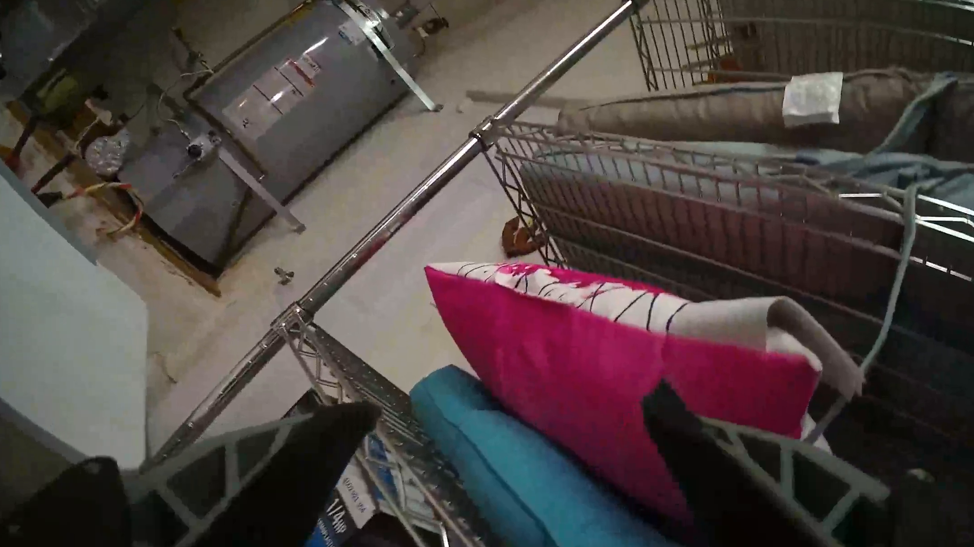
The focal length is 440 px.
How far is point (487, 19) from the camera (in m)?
2.546
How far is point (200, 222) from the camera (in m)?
1.711
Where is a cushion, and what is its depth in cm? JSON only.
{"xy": [571, 347], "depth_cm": 32.3}
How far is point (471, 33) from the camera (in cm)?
248.9
